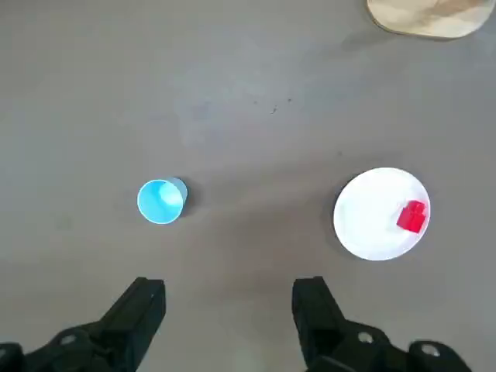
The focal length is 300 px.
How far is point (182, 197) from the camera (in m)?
0.522
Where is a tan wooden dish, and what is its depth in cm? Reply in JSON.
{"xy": [426, 15], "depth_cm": 50.5}
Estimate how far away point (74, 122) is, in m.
0.554
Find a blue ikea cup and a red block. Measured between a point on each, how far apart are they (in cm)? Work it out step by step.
Blue ikea cup: at (160, 200), depth: about 56.6 cm
Red block: at (411, 216), depth: about 55.6 cm
Offset in the image plane: about 47.1 cm
Depth offset = 56.6 - 55.6 = 1.0 cm
Straight-line distance = sqrt(offset in the image plane^2 + depth offset^2) = sqrt(47.1^2 + 1.0^2) = 47.1 cm
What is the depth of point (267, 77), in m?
0.534
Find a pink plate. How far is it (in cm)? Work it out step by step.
Location: (372, 224)
Edges: (333, 214), (430, 214)
Size in the image = 430 - 333 = 97 px
Actual size: about 18.8 cm
Distance = focal length * actual size / size in the image = 300 * 18.8 / 97 = 58.1 cm
